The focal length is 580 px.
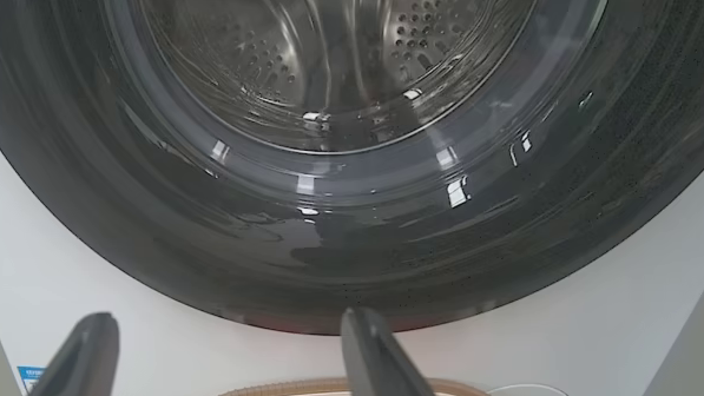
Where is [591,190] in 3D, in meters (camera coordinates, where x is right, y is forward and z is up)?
(0.159, 0.430, 0.003)

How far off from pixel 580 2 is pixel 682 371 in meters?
0.584

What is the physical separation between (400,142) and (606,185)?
0.139 meters

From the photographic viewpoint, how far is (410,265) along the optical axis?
438mm

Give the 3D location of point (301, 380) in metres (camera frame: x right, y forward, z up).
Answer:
(-0.044, 0.508, -0.165)

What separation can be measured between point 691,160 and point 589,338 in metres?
0.164

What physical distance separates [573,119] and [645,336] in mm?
193

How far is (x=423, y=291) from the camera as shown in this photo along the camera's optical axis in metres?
0.441

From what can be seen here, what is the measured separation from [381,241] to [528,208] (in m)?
0.104

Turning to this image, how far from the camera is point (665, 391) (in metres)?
0.751

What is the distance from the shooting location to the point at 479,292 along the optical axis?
44.7cm

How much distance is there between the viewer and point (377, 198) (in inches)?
17.49

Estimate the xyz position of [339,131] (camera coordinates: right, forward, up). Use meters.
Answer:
(-0.010, 0.433, 0.047)

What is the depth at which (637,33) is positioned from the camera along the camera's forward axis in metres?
0.399

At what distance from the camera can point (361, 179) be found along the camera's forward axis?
44.2cm

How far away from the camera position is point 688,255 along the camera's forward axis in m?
0.452

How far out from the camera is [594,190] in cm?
43.0
